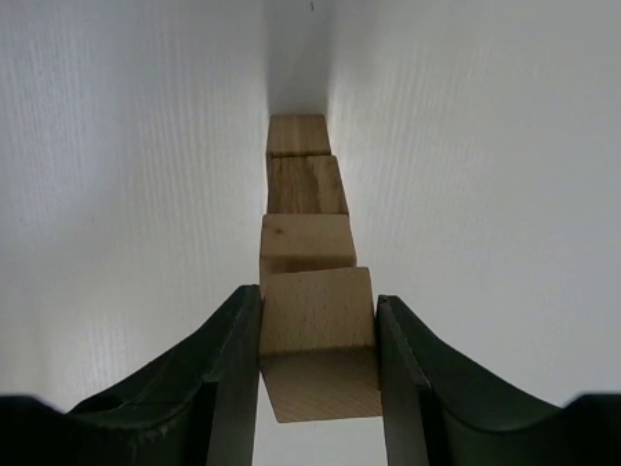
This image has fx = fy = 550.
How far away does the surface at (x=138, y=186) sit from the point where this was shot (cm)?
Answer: 31.1 centimetres
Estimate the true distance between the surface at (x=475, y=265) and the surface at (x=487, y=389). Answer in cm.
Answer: 27.9 centimetres
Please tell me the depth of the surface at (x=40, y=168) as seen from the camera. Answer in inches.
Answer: 11.9 inches
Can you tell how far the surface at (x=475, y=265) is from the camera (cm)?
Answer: 34.6 centimetres
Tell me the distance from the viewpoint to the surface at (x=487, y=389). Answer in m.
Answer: 0.079 metres
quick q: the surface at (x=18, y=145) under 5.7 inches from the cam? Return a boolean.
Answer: False
